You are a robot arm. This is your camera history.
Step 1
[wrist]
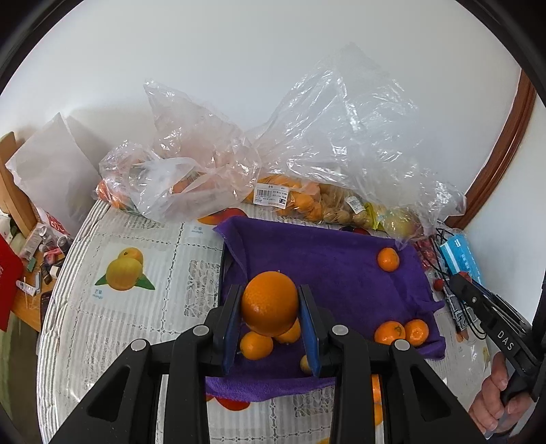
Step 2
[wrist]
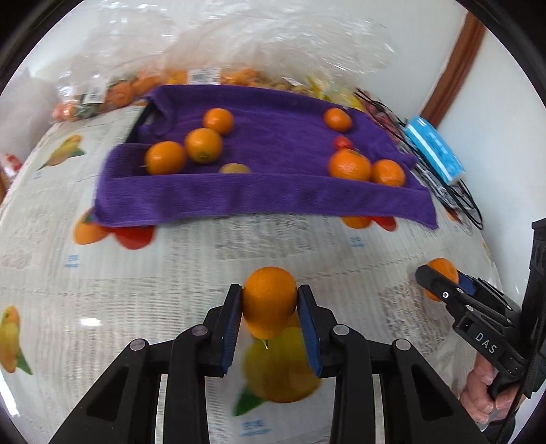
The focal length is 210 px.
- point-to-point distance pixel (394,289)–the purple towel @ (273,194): 14 centimetres
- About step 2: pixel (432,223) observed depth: 23 centimetres
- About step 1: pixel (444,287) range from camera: 33 centimetres
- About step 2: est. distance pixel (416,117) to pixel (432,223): 27 centimetres
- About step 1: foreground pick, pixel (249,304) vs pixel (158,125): pixel (249,304)
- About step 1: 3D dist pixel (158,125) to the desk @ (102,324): 24 centimetres
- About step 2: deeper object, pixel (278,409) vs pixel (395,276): pixel (395,276)
